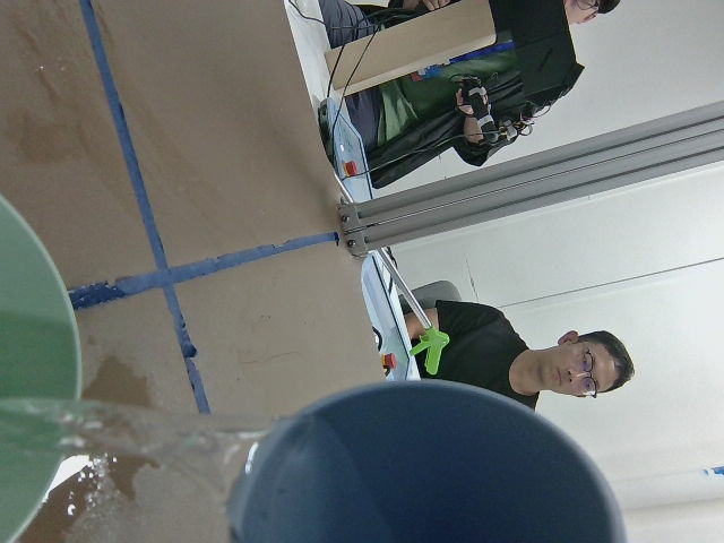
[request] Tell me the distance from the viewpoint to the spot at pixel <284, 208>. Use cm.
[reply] 49.8 centimetres.
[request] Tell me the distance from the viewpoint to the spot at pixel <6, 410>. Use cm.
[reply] 16.7 centimetres.
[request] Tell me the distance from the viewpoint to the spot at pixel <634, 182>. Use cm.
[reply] 57.9 centimetres.
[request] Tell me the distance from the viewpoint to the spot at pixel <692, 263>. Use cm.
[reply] 236.7 centimetres.
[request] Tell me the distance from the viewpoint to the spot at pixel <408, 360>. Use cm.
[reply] 117.8 centimetres.
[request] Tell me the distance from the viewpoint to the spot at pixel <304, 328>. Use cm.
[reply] 47.3 centimetres.
